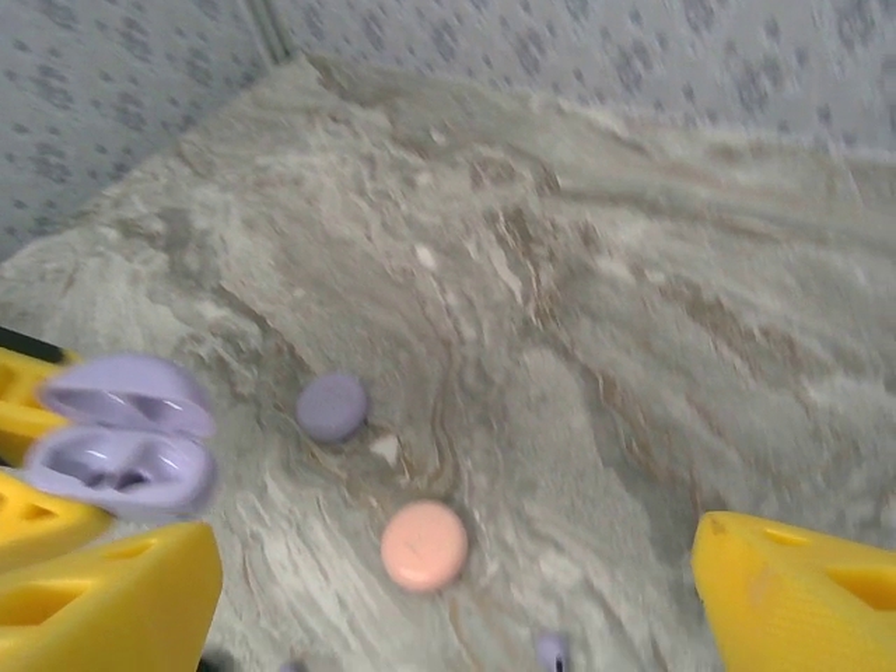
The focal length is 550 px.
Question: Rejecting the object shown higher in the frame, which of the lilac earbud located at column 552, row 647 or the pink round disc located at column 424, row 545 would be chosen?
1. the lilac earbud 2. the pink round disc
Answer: 1

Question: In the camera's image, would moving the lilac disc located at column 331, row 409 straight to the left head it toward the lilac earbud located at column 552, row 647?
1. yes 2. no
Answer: 2

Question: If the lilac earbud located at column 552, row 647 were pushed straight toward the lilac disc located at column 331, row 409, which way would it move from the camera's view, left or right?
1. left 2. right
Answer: 1

